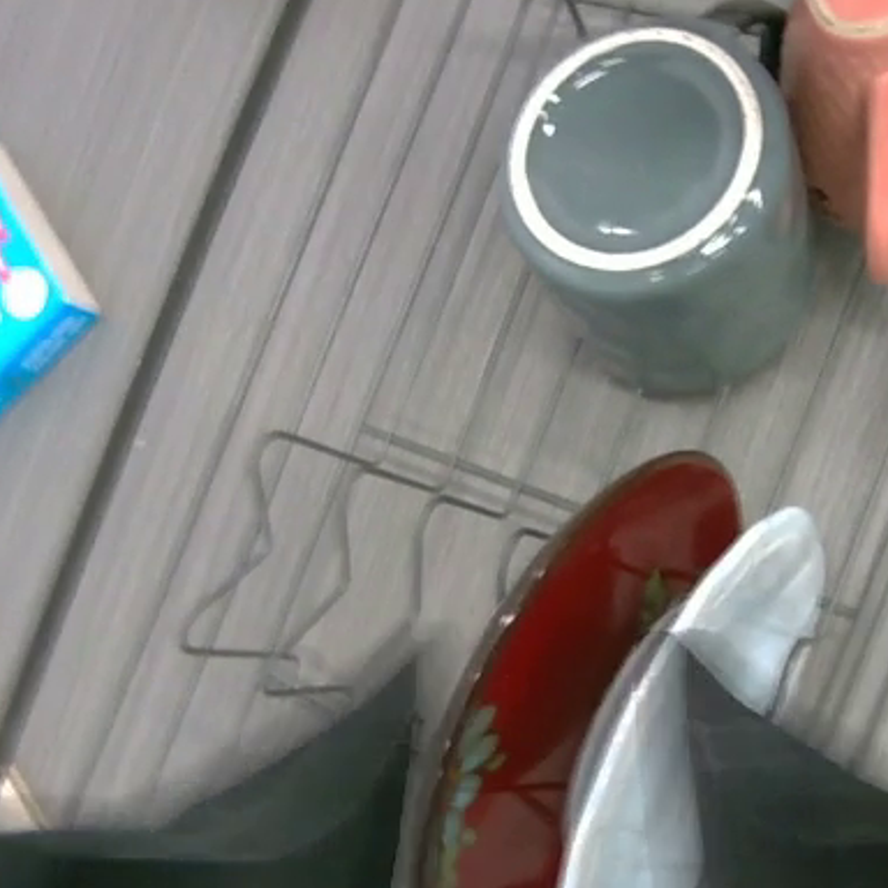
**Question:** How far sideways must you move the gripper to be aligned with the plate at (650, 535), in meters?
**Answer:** From here, 0.023 meters to the right.

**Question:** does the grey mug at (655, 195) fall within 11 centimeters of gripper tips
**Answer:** No.

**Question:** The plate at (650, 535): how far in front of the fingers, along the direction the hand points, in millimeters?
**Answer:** I'd say 71 millimeters.

